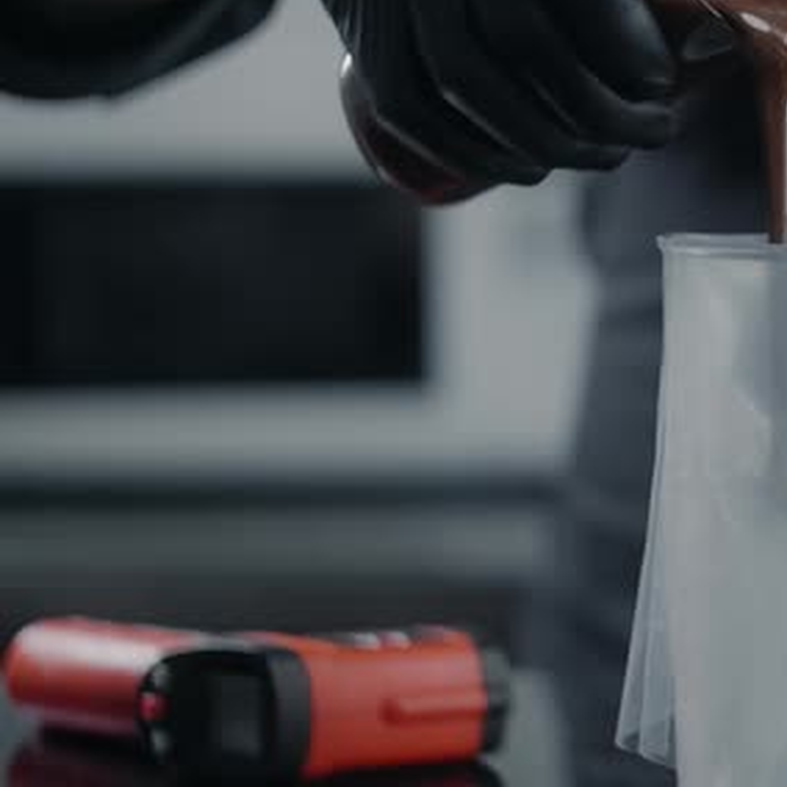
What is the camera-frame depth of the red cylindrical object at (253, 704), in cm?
100.4
